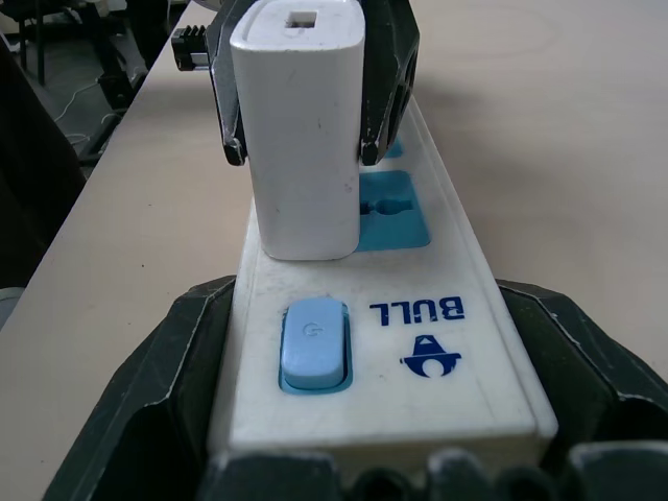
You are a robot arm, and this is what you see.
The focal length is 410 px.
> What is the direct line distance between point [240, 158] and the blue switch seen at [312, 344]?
4.4 cm
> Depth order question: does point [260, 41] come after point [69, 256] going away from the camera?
No
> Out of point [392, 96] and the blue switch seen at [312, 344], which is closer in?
The blue switch seen at [312, 344]
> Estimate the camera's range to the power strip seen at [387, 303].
8.1 cm
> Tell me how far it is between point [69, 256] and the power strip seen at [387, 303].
15.0 cm
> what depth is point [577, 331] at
6.8 cm
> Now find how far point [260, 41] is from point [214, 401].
6.2 cm
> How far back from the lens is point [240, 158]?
8.9 cm
